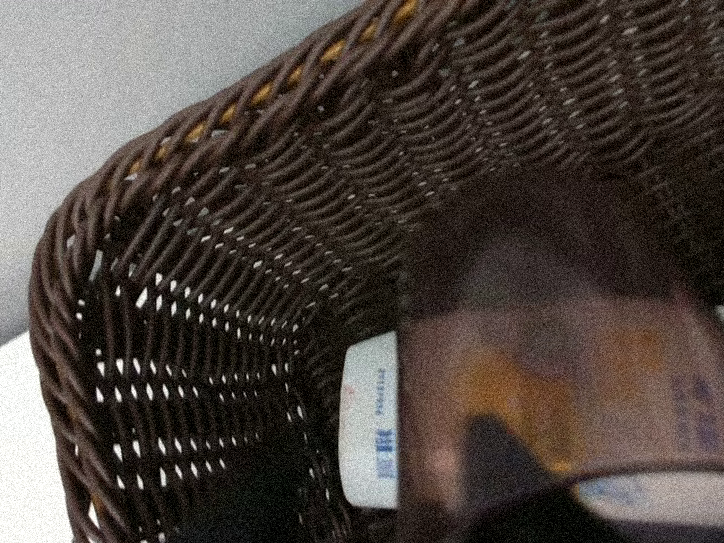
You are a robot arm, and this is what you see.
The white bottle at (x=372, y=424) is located 7 cm from the end effector's fingertips.
